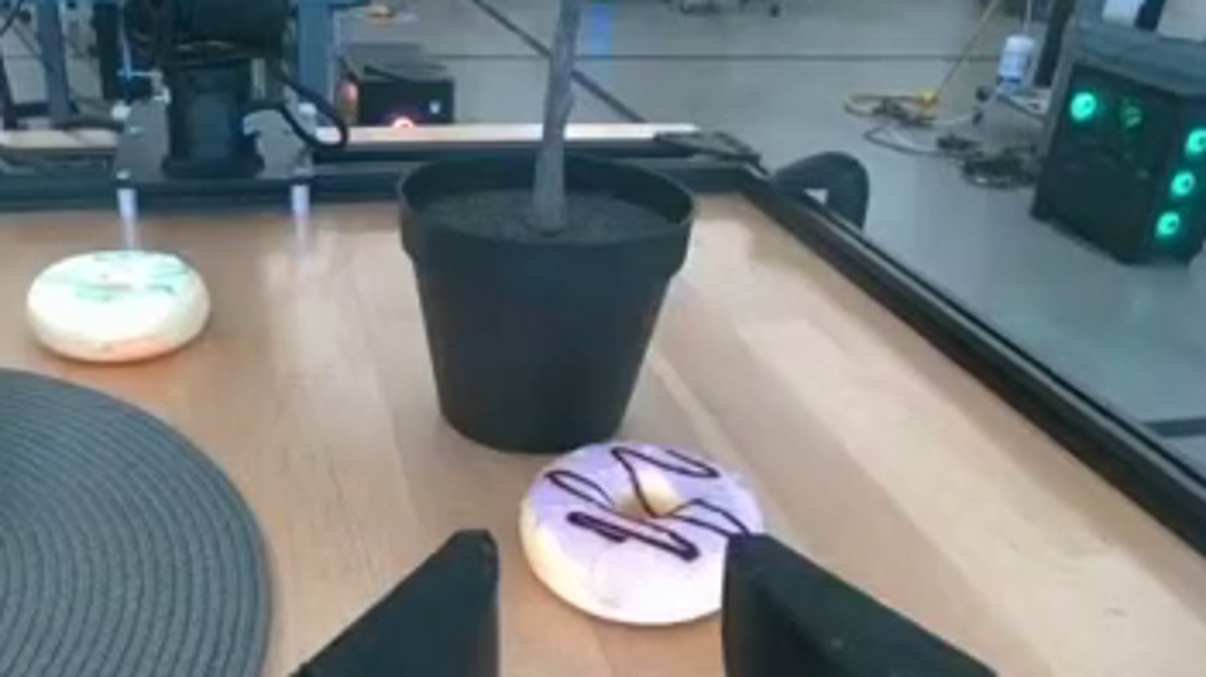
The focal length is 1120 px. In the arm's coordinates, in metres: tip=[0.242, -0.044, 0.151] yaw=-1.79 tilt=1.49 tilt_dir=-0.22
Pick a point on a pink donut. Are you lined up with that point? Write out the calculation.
Pink donut: at (640, 534)
Going straight down, the gripper lands: below the picture
Error right in the picture ≈ 0.039 m
Error up in the picture ≈ 0.221 m
Picture right, in the arm's axes = (cos(yaw), sin(yaw)) = (cos(-1.79), sin(-1.79)) = (-0.217, -0.976)
Picture up, in the arm's axes = (-sin(yaw), cos(yaw)) = (0.976, -0.217)
Move = error right · picture right + error up · picture up = 0.039 · (-0.217, -0.976) + 0.221 · (0.976, -0.217) = (0.207, -0.086) m
Goal = tip + move = (0.242, -0.044) + (0.207, -0.086) = (0.449, -0.130) m
Length of the move = √(0.207² + (-0.086)²) = 0.224 m
Lined up (within 0.02 m)? 0.224 ≥ 0.02, so no
